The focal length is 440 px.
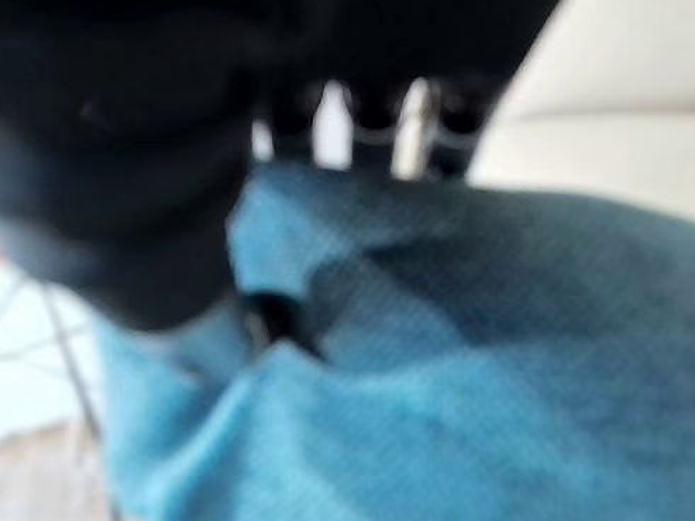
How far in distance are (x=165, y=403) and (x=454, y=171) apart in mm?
92

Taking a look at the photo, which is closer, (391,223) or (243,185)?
(243,185)

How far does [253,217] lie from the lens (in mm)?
106

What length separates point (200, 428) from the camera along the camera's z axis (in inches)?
3.96

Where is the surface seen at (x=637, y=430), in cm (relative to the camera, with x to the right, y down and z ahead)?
(6.1, 3.6, 9.3)

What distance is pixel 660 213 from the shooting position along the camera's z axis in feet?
0.344

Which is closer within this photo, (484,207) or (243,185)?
(243,185)

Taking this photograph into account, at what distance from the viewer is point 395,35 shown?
2.66 inches

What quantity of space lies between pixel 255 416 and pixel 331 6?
0.080 metres

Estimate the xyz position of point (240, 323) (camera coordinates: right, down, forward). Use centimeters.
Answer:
(-2.2, 1.3, 9.0)

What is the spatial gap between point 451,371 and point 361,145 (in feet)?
0.202

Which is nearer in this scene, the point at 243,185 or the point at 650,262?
the point at 243,185

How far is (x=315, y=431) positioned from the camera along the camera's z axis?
0.093 m

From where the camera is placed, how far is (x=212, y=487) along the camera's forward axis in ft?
0.301

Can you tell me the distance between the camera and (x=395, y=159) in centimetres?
13.1

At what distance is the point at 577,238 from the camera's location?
0.099 m

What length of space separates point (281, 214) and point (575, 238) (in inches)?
2.60

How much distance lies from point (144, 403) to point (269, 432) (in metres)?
0.033

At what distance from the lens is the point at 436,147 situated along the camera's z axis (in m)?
0.114

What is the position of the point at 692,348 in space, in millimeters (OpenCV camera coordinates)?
(76, 19, 98)
